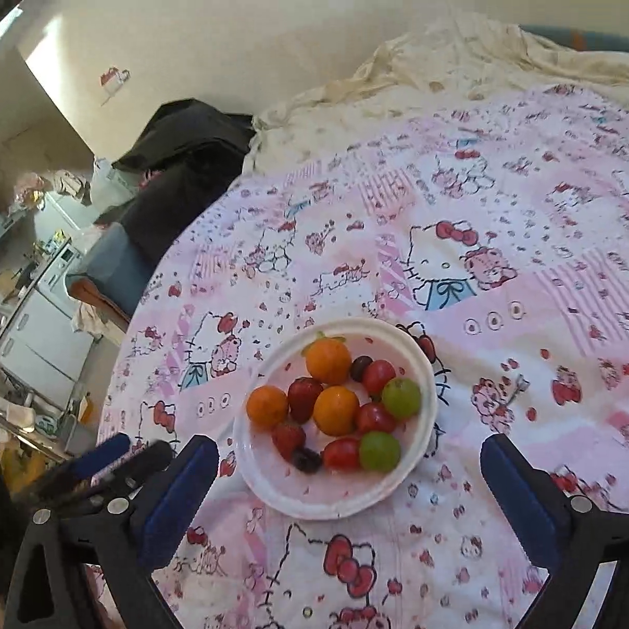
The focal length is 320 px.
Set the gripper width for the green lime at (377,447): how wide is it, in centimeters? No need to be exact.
3

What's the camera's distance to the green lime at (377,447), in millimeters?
237

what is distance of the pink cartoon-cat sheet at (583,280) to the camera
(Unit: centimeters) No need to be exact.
23

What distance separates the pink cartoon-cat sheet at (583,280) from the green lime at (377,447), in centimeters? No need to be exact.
24

